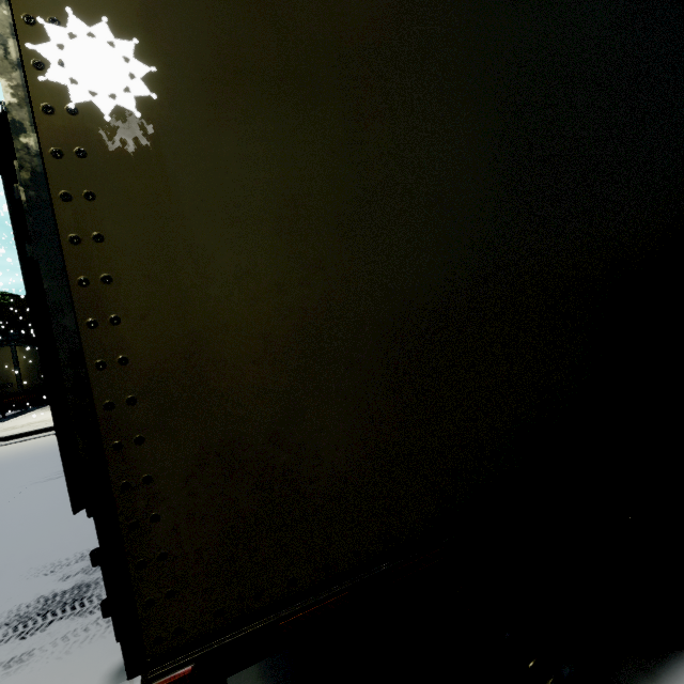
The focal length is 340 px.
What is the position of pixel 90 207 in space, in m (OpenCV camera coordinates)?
(-0.72, -0.38, 0.98)

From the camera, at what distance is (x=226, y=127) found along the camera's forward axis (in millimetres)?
1112

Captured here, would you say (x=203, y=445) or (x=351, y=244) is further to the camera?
(x=351, y=244)

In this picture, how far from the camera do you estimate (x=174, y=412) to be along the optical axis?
3.44ft

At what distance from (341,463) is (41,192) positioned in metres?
1.21

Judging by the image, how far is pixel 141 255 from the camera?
40.3 inches

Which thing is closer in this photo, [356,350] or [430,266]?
[356,350]

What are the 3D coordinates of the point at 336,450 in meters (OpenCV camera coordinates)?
(-0.02, 0.39, 1.23)

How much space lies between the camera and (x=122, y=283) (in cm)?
100

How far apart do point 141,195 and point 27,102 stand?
338mm

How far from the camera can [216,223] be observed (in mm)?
1099

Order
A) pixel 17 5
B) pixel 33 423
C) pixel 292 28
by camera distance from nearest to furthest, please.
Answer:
pixel 17 5, pixel 292 28, pixel 33 423

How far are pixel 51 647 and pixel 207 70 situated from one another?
13.6ft

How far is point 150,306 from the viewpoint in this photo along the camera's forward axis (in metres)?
1.03

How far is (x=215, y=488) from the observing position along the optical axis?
1087mm

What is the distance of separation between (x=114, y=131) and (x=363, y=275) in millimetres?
878

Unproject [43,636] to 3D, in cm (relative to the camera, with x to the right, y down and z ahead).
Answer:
(-251, 247, 287)

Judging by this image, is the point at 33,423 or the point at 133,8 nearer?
the point at 133,8

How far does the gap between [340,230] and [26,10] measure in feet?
3.41

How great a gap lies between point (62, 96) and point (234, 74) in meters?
0.50

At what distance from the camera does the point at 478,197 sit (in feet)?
4.84

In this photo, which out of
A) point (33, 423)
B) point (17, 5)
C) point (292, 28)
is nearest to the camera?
point (17, 5)

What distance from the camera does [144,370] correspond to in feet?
3.35
